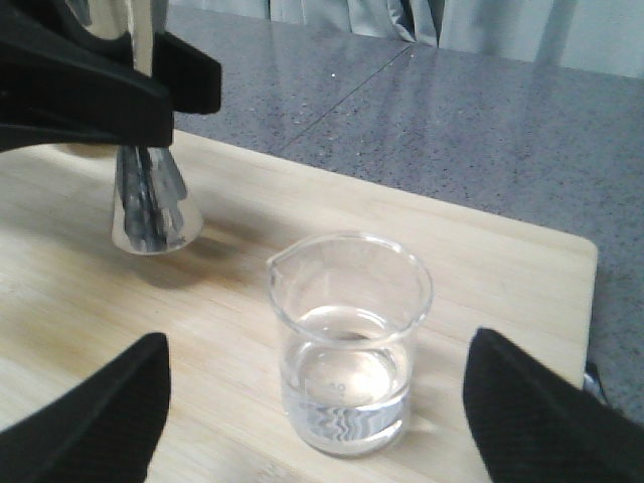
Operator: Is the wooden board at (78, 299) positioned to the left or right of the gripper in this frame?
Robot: Left
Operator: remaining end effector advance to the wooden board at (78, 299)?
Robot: Around 3.8 inches
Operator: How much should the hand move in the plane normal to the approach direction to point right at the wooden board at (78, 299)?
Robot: Left 4.2 inches / down 1.3 inches
